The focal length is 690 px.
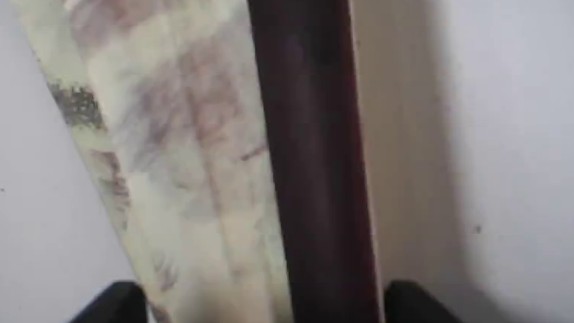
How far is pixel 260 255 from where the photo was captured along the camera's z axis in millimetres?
115

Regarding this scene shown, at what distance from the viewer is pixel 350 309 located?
0.11m

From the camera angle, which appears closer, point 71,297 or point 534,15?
point 534,15

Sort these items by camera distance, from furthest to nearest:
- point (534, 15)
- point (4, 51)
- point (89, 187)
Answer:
point (4, 51)
point (89, 187)
point (534, 15)

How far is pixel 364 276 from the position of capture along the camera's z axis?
0.369ft

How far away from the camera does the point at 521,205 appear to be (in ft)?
0.35

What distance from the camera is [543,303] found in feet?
0.35

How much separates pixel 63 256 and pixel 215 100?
0.382 ft

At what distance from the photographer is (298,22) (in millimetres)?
110

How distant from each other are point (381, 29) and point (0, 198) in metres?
0.17

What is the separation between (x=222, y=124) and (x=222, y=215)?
0.61 inches

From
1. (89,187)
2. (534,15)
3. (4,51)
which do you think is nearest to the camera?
(534,15)

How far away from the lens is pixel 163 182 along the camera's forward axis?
0.12 metres

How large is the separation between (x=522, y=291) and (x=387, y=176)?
0.03 meters

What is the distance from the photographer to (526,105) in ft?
0.35

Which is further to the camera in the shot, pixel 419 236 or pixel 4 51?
pixel 4 51

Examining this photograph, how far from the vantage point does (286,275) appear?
0.11m

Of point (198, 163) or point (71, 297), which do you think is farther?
point (71, 297)

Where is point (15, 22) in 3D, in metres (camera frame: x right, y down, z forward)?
(-0.089, -0.045, 0.224)

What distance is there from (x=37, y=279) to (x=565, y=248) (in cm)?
17.4

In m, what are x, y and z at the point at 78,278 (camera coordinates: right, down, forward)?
(-0.062, 0.035, 0.204)

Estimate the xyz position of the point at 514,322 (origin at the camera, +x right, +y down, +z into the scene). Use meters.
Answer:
(0.035, 0.025, 0.108)

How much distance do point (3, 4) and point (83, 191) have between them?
0.08 metres
